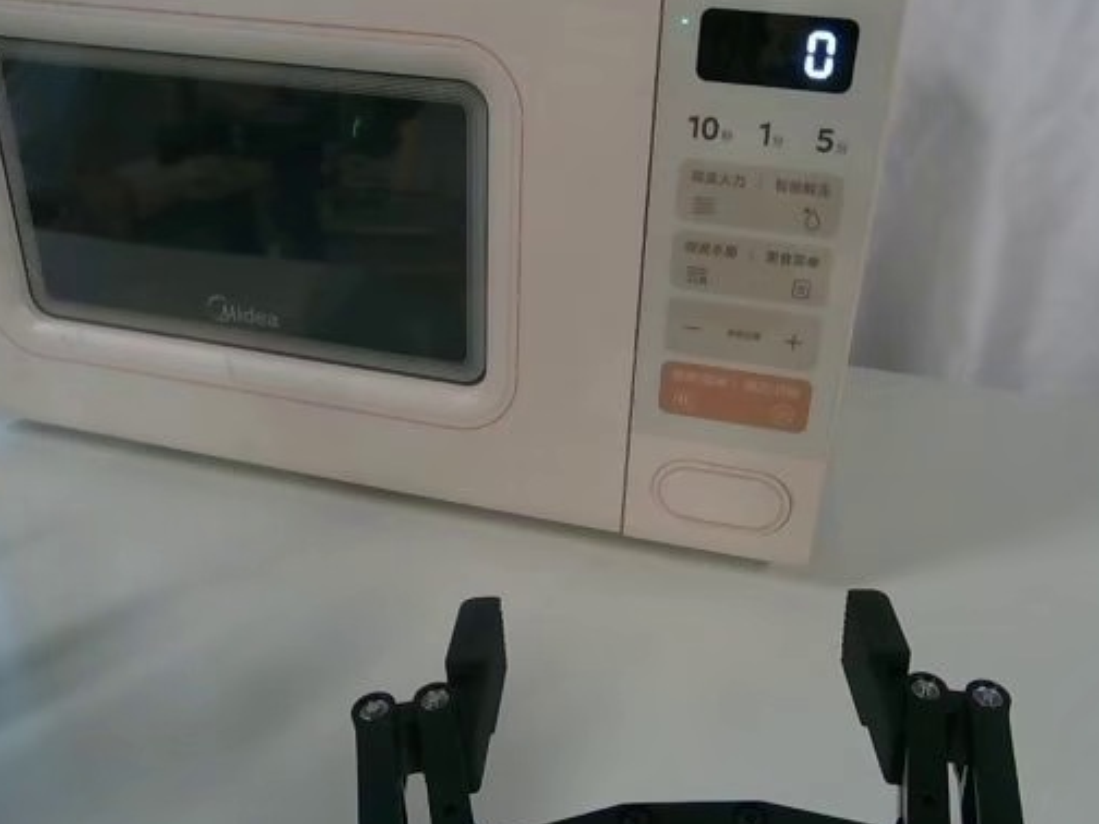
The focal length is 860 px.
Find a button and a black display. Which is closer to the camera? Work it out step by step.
Button: at (709, 493), depth ≈ 35.5 cm
Black display: at (781, 51), depth ≈ 28.7 cm
Depths: 28.7 < 35.5
Closer to the camera: black display
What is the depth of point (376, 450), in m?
0.39
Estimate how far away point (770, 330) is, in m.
0.32
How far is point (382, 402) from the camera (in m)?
0.37
